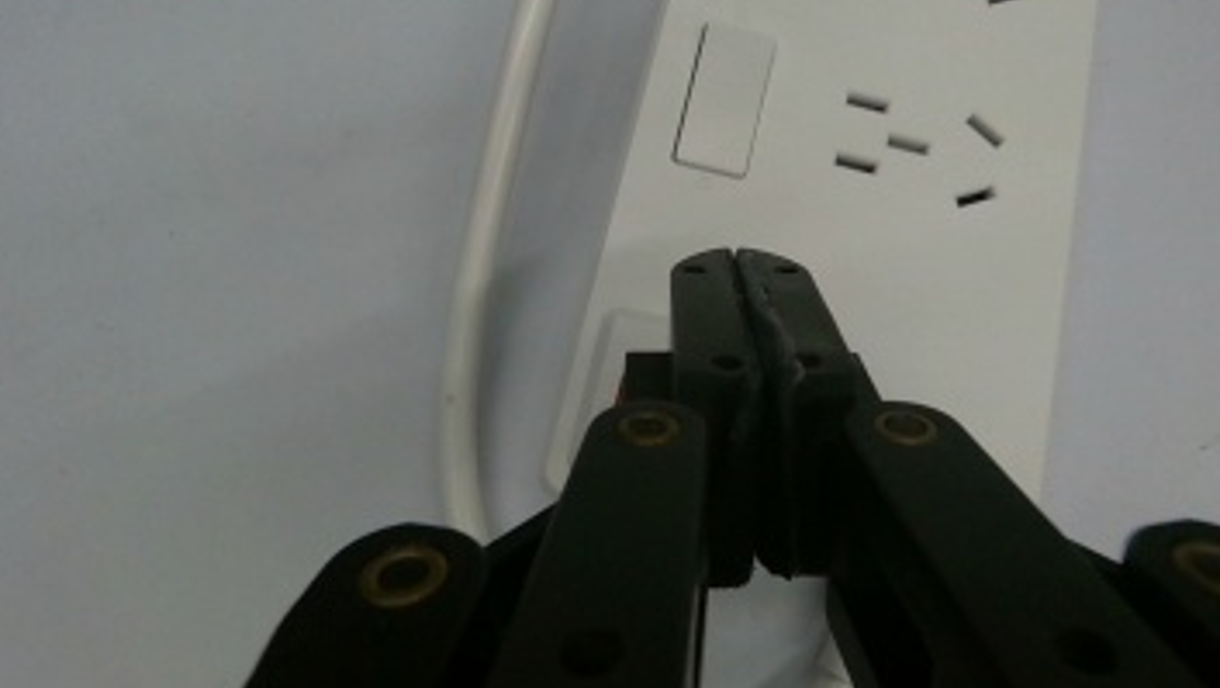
Operator: Which side of the switch buttons at pixel (724, 101) is the inner side, facing the strip, in the image, left or right?
Robot: right
Operator: If a laser pointer held at the strip put its dot on the switch buttons at pixel (724, 101), in which direction across the image was it shining, left or right?
Robot: left
